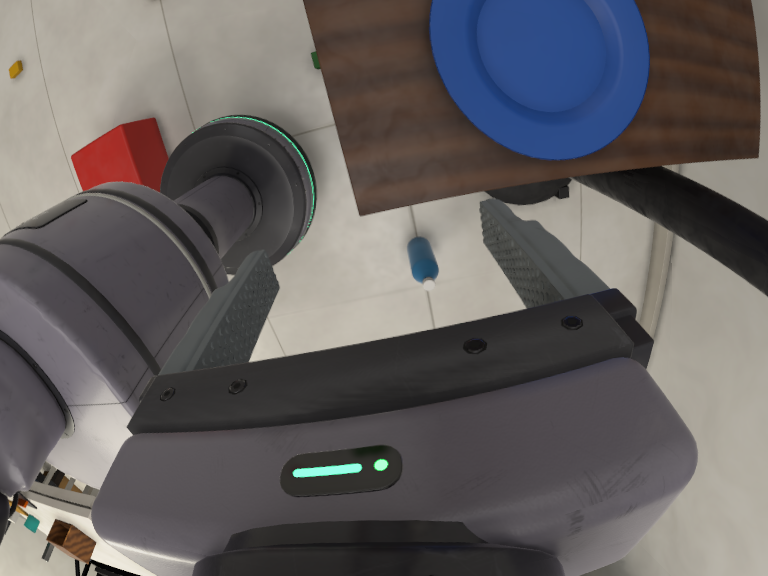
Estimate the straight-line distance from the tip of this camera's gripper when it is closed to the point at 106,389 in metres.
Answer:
0.25

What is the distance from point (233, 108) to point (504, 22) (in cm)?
92.2

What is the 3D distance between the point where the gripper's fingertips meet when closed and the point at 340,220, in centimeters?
99.7

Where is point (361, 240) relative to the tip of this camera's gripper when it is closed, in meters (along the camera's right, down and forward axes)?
(-0.069, -0.133, 1.005)

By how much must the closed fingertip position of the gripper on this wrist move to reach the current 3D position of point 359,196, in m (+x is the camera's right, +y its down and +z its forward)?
(-0.022, -0.079, 0.208)

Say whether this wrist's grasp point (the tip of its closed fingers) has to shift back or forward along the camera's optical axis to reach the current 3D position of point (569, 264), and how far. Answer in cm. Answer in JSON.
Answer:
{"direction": "back", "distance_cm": 8.0}

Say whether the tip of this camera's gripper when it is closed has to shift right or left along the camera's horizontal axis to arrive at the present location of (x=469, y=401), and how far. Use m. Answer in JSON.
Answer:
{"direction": "right", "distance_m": 0.019}

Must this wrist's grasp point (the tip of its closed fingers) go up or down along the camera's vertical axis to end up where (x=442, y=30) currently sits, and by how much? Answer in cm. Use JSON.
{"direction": "up", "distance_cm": 22.3}

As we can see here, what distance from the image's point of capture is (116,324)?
25.6 cm

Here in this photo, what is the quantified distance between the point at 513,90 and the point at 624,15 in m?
0.17

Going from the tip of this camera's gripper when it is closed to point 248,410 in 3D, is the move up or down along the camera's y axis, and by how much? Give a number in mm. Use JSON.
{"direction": "down", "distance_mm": 46}

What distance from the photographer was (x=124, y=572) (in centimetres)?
195.0

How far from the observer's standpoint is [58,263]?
23.0cm

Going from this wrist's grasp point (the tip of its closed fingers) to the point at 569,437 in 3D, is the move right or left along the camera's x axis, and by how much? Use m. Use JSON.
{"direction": "right", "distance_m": 0.031}

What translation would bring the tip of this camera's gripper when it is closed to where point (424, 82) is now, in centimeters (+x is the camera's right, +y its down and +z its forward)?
(4.6, -18.8, 14.8)

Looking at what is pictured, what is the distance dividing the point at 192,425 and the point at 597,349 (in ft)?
0.26

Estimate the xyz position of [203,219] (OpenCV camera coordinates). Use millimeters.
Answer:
(-322, -122, 593)

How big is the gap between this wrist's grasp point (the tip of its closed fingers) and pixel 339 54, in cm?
25.3

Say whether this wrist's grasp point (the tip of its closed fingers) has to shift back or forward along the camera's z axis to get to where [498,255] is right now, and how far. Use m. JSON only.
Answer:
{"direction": "back", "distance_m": 0.028}

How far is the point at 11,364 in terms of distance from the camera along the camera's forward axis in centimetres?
20.1
